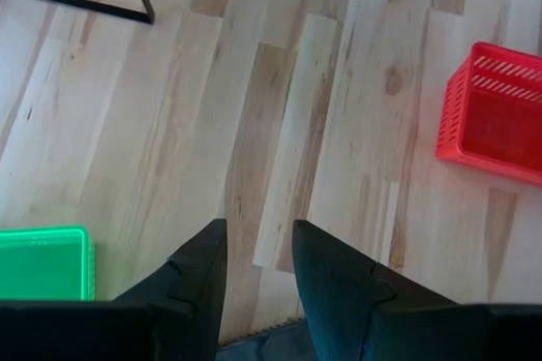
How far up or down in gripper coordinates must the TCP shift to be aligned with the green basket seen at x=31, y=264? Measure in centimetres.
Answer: 12.9 centimetres down.
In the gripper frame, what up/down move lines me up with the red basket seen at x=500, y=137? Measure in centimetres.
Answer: 2.3 centimetres down.
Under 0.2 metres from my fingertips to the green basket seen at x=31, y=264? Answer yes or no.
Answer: No.
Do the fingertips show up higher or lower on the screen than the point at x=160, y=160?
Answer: Lower.
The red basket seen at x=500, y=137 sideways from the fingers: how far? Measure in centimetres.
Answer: 26.8 centimetres right.
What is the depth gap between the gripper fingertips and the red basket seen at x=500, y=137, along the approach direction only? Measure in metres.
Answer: About 0.247 metres.
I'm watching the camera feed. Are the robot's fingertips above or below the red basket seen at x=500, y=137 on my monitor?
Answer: Below.
